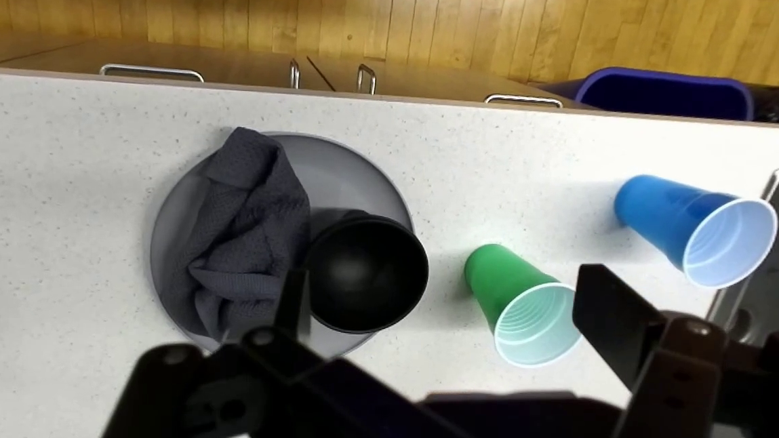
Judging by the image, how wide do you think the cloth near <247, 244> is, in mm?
Maybe 97 millimetres.
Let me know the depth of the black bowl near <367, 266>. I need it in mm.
Looks like 498 millimetres.
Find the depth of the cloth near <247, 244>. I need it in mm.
The cloth near <247, 244> sits about 444 millimetres away.
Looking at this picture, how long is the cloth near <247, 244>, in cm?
19.6 centimetres end to end.
